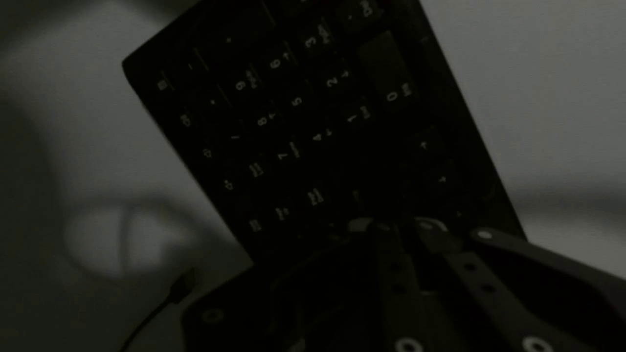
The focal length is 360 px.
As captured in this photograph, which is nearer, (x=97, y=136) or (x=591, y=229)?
(x=591, y=229)

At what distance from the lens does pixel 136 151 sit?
22.6cm

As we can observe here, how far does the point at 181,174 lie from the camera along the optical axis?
0.23m

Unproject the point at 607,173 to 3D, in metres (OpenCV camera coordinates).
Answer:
(0.137, -0.002, 0.168)

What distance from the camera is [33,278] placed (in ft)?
0.99

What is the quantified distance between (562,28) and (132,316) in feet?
1.11

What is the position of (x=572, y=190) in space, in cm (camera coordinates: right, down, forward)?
(12.5, 0.7, 17.5)

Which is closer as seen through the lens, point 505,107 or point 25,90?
point 505,107

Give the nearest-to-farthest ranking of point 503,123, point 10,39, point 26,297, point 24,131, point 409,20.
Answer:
1. point 409,20
2. point 503,123
3. point 10,39
4. point 24,131
5. point 26,297

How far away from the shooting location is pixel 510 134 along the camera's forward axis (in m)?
0.17

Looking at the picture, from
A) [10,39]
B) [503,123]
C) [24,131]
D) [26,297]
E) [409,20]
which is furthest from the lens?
[26,297]

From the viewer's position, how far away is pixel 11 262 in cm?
30.0

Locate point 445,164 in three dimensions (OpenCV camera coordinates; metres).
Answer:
(0.060, -0.006, 0.167)

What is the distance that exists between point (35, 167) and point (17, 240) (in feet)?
0.26

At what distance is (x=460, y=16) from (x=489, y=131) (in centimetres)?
5.5

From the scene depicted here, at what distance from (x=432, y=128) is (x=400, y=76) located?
2.8 centimetres

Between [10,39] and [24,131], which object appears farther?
[24,131]

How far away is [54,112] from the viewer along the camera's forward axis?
228mm

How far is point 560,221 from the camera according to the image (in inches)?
7.17

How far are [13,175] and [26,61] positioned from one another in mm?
90

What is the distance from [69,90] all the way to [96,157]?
44 millimetres

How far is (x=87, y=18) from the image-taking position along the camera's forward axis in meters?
0.20

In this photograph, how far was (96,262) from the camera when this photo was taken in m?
0.28
